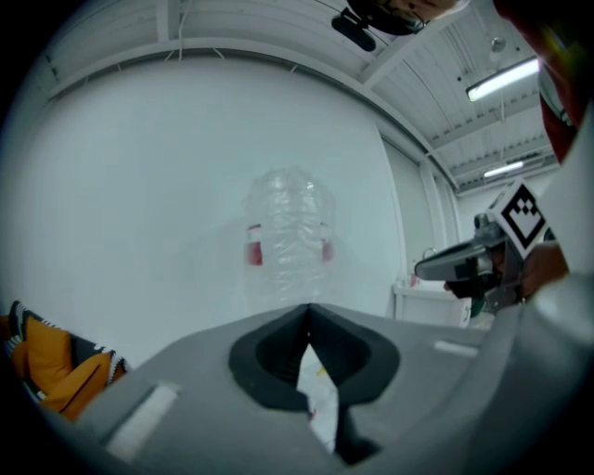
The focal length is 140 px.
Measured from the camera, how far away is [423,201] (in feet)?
6.399

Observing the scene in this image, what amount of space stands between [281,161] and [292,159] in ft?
0.243

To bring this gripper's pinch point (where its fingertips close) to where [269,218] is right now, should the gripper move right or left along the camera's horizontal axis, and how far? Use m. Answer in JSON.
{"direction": "left", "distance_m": 0.101}

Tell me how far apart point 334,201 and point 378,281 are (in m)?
0.627

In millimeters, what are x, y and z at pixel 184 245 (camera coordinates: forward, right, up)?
(443, -452, -36)

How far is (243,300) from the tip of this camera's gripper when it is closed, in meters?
0.507

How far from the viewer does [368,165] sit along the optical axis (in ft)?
3.465

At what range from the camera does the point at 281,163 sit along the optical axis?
689mm

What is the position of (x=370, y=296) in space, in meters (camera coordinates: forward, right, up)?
(0.829, 0.452, -0.400)

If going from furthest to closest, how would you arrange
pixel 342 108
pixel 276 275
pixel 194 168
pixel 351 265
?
pixel 342 108, pixel 351 265, pixel 194 168, pixel 276 275

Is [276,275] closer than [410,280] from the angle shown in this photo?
Yes

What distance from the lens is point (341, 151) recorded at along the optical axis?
0.927 m

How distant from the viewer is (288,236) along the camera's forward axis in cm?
40.5

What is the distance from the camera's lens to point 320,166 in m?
0.805

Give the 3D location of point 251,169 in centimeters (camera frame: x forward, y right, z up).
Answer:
(61.1, -24.4, 32.0)

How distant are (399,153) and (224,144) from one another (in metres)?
2.606

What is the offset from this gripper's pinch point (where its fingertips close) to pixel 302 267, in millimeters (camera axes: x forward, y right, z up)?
(301, -8, -41)

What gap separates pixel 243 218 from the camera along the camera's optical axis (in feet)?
1.854

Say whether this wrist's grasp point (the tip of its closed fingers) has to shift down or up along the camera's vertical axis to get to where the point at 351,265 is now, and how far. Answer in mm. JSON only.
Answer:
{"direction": "down", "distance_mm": 121}

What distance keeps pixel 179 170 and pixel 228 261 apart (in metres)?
0.458

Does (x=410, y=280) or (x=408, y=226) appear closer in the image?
(x=410, y=280)

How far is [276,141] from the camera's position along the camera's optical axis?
2.295 ft

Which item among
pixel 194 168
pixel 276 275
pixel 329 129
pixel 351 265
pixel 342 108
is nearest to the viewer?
pixel 276 275

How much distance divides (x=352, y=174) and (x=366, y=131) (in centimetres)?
80.6

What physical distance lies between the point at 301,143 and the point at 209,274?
0.860 meters

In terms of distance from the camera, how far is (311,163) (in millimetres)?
775
